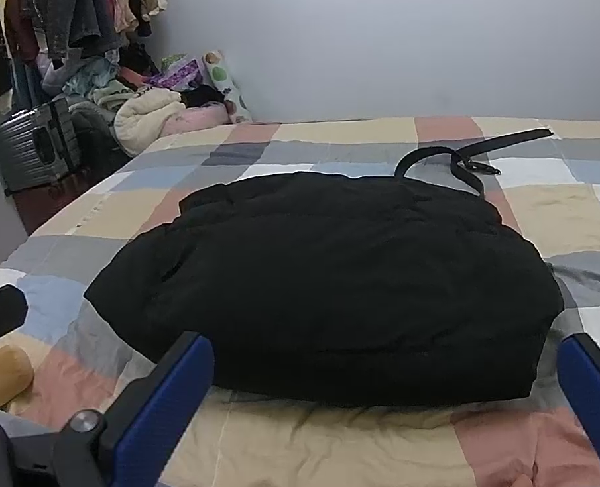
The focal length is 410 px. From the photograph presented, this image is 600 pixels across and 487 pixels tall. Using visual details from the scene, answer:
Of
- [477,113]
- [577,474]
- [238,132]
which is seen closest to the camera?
[577,474]

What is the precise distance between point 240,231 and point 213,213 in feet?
0.29

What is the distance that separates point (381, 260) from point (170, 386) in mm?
321

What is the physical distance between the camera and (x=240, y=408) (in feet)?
1.40

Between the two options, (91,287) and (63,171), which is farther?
(63,171)

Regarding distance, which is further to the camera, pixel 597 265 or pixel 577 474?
pixel 597 265

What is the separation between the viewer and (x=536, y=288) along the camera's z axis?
34.3 cm

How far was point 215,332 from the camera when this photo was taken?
0.39m

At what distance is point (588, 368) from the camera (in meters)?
0.08

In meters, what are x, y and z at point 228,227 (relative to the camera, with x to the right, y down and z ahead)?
(-0.086, -0.018, 0.480)

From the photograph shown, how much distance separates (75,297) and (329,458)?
1.906 feet

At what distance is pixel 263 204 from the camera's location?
0.53 m

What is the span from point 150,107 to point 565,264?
7.145ft

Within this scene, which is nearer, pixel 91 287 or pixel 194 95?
pixel 91 287

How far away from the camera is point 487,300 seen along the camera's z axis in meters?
0.35

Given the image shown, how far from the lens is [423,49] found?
71.77 inches

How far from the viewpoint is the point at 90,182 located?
212.3 cm

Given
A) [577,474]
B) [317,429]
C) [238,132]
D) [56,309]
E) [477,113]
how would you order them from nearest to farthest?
1. [577,474]
2. [317,429]
3. [56,309]
4. [238,132]
5. [477,113]

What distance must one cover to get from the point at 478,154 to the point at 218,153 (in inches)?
30.07

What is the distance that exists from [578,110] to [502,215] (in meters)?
1.62

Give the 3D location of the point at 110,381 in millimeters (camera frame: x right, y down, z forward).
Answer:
(-273, 191, 502)

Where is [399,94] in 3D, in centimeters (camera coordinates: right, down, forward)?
(50.7, -79.1, 200.2)

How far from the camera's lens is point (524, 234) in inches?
22.63
